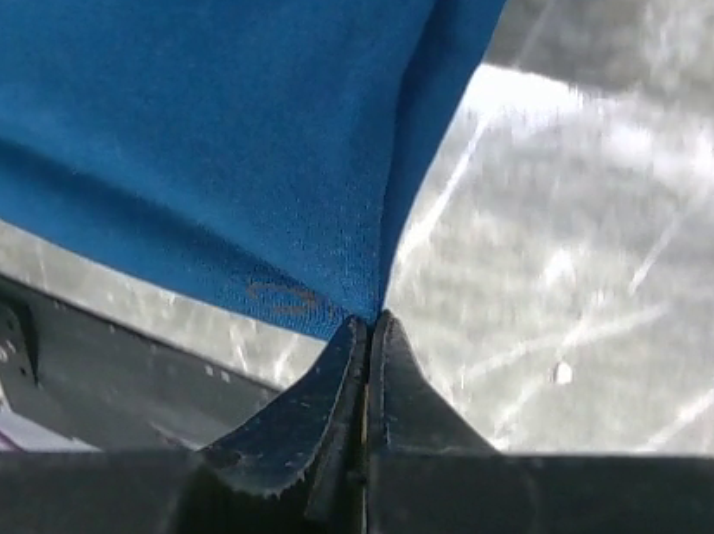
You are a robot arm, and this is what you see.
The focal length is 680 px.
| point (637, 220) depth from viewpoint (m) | 0.231 |
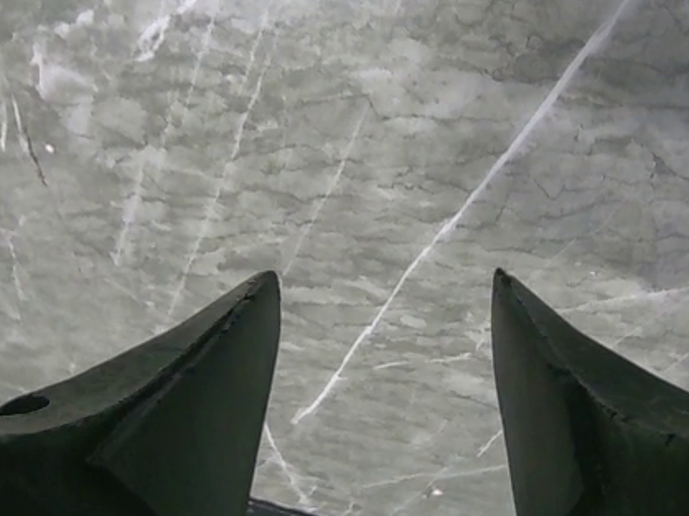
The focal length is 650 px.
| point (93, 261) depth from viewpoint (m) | 0.293 |
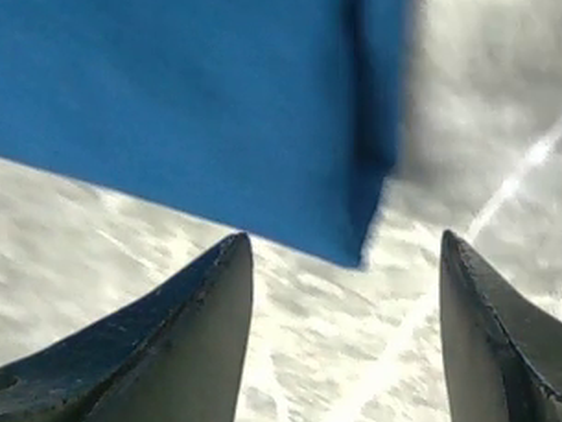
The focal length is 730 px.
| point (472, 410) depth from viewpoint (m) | 0.099 |
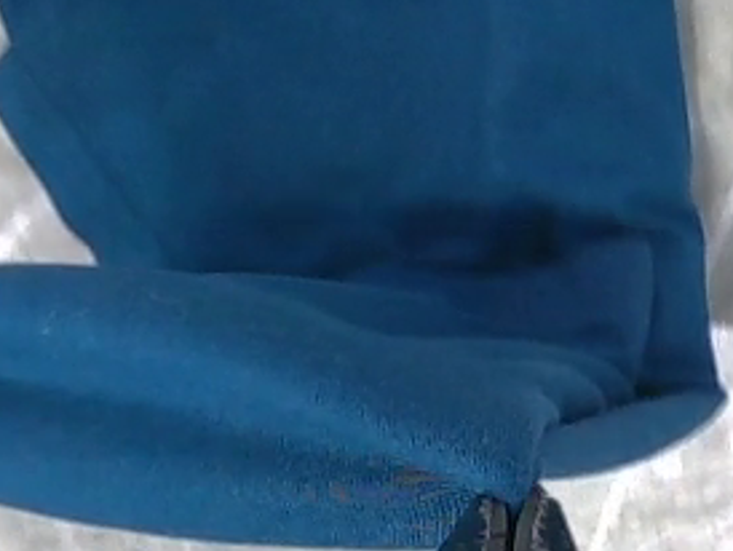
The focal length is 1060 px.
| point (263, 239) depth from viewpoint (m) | 0.355 |
